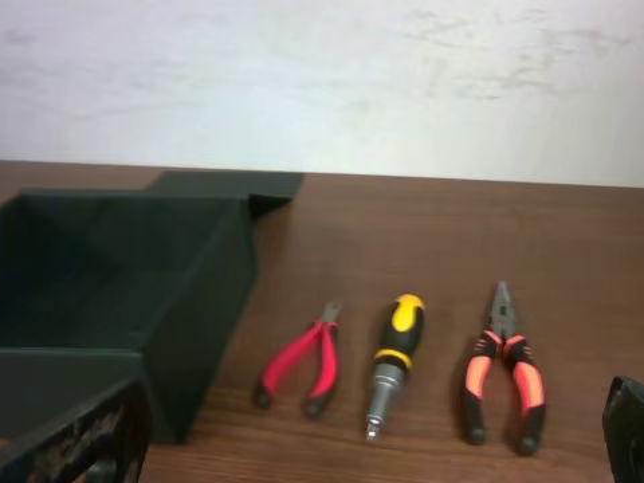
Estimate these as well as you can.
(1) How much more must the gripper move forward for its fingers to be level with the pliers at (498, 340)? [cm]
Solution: 19.1 cm
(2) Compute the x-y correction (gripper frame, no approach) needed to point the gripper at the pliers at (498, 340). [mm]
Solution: 85 mm to the right and 130 mm down
